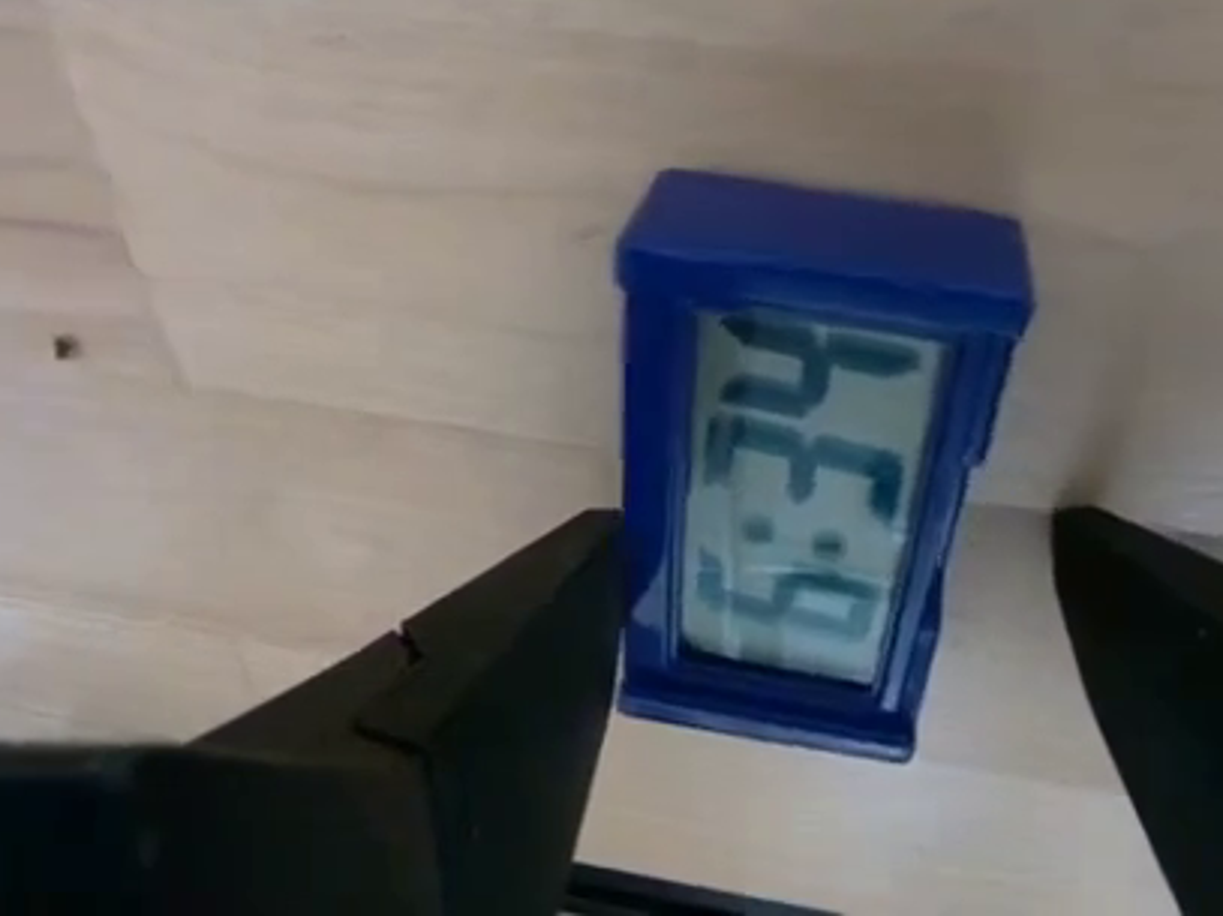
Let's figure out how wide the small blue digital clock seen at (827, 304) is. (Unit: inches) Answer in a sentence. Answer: The breadth of the small blue digital clock seen at (827, 304) is about 1.3 inches.
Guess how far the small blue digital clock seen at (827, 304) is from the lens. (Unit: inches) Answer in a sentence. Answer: From the look of it, the small blue digital clock seen at (827, 304) is 3.1 inches from the camera.
